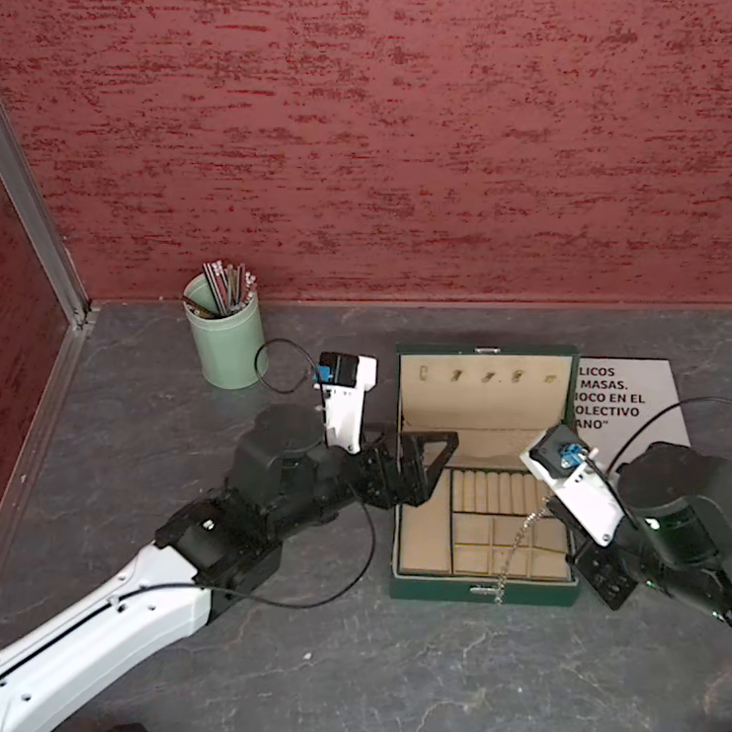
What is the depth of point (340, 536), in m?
0.962
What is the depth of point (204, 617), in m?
0.548
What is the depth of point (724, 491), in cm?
41.7
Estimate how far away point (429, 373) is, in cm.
93.0
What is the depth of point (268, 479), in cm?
55.0
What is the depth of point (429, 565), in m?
0.887
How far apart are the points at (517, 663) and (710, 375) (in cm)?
57.9
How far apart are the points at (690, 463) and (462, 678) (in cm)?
51.5
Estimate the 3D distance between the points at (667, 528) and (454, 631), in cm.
51.3
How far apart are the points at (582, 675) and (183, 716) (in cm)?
46.7
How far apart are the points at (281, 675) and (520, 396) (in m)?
0.453
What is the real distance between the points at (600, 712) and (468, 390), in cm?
40.9
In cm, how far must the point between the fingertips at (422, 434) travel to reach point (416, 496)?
10.5
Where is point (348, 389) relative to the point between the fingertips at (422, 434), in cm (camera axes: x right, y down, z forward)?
-7.2, -4.8, -8.0
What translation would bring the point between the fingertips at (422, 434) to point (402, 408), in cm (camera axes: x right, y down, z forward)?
-1.7, -1.7, 19.4
